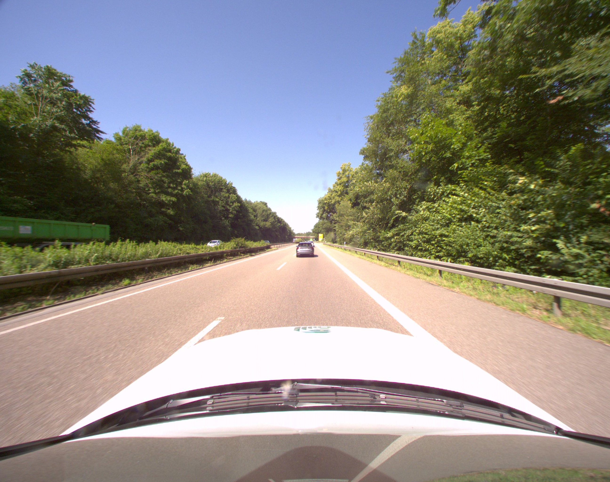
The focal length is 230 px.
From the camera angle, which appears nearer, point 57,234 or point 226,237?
point 57,234

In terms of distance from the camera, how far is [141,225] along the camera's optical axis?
3251 cm

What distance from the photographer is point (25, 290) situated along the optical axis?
584 cm

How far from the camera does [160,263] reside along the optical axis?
10585 mm

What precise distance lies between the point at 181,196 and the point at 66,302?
118 feet

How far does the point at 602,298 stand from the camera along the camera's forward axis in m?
3.68

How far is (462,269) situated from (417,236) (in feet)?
18.6

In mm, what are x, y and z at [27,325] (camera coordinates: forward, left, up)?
(4361, 5381, -1627)

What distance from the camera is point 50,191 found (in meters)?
21.4

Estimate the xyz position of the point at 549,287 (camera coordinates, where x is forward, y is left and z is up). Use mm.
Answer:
(4496, -4731, -922)

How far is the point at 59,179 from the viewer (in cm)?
2191

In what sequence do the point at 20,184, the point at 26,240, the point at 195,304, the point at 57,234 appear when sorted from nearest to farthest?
the point at 195,304
the point at 26,240
the point at 57,234
the point at 20,184

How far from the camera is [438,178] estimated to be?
12.4 meters

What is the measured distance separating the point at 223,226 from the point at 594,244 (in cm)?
6439

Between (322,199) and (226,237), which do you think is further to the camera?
(226,237)

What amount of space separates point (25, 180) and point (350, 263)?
29.2 m

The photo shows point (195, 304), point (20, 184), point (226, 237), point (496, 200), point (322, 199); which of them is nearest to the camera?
point (195, 304)

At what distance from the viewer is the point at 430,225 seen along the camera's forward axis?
11.3m

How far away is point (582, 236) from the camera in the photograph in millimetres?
5428

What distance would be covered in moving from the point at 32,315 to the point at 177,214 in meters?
45.1

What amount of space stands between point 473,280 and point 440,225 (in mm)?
4159

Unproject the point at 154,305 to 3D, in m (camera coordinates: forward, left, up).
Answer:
(5.66, 3.84, -1.60)

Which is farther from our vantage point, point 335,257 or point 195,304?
point 335,257
